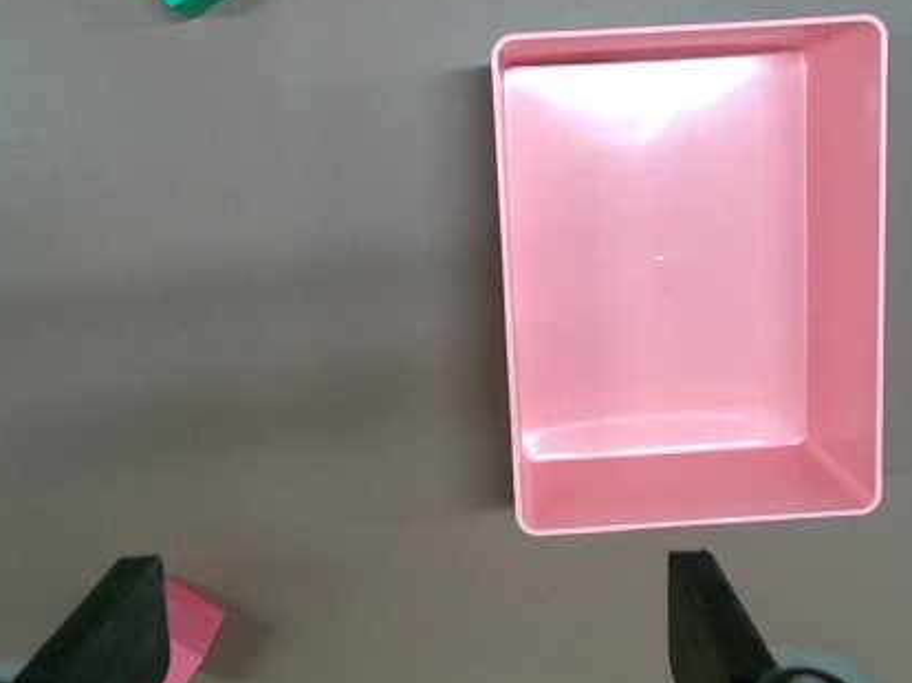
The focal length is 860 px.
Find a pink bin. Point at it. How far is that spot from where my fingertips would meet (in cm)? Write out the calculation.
Where the fingertips would meet: at (418, 565), depth: about 16.4 cm
Pink bin: at (692, 172), depth: about 61.9 cm
Forward = object depth - fingertip depth = 61.9 - 16.4 = 45.5 cm
Right of the fingertips: about 16.9 cm
Down from the fingertips: about -11.9 cm
Straight-line distance = sqrt(forward^2 + right^2 + down^2) = sqrt(45.5^2 + 16.9^2 + (-11.9)^2) = 50.0 cm
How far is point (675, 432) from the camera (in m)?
0.653
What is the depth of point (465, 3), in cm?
59.9
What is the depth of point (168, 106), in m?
0.609
